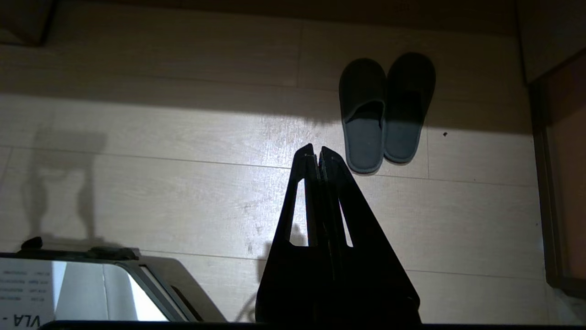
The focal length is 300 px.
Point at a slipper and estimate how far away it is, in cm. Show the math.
Position in the image: (363, 80)
Edges: (362, 58), (362, 173)
Size in the image = 173 - 58 = 115 px
Physical size ≈ 27.0 cm
Depth = focal length · physical size / size in the image = 300 · 27.0 / 115 = 70.4 cm
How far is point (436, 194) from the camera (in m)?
0.646
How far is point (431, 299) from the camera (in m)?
0.597
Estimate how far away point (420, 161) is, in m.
0.663
